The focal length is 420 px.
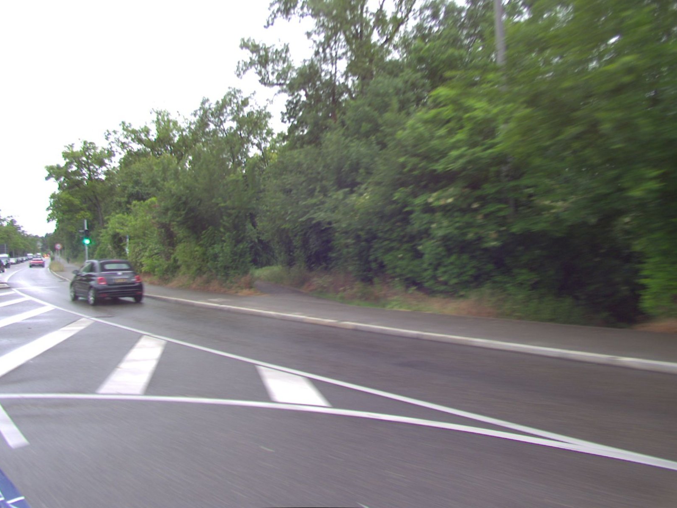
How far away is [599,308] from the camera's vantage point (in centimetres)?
1298

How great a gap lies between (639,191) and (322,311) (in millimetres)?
7102

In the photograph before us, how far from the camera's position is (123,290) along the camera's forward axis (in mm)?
12637

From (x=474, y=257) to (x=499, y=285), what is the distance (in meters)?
0.97

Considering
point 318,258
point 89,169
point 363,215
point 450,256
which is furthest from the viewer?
point 89,169

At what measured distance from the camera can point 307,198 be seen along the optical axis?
1654 cm

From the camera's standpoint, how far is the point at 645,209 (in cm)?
1079

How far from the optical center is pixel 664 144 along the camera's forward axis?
26.9 ft

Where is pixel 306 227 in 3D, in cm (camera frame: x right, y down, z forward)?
(-130, -105, 1699)

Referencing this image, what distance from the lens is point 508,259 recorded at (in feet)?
40.6

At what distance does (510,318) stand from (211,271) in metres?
12.4

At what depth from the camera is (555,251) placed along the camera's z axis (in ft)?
39.9

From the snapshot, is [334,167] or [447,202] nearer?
[447,202]

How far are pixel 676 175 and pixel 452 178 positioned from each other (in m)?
6.67

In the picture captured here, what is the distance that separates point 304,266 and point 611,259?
1409cm

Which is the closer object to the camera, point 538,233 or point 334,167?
point 538,233

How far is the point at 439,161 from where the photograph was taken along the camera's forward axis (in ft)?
45.0

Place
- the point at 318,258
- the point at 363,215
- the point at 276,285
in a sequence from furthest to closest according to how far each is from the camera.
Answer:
the point at 276,285, the point at 318,258, the point at 363,215

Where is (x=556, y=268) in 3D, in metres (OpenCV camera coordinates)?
(6.11, 0.38, 12.19)

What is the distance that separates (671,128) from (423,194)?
6910mm

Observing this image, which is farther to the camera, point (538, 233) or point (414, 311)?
point (538, 233)

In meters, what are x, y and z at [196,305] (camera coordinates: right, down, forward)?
(-4.51, 1.57, 13.16)

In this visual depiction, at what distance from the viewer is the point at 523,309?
10.8m
